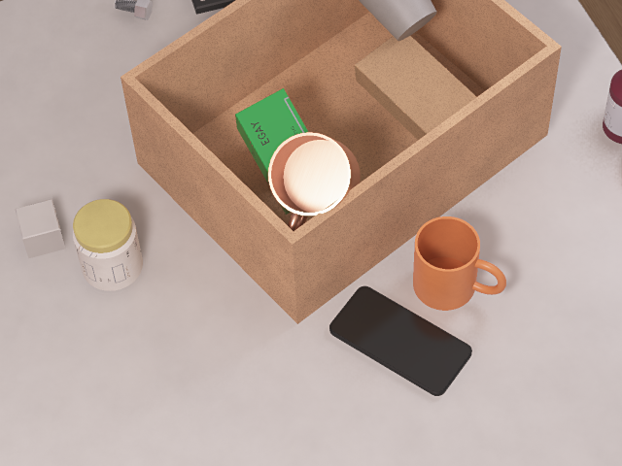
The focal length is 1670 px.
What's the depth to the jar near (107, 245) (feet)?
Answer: around 6.1 ft
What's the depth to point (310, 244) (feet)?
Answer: around 5.9 ft
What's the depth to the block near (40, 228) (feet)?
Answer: around 6.3 ft
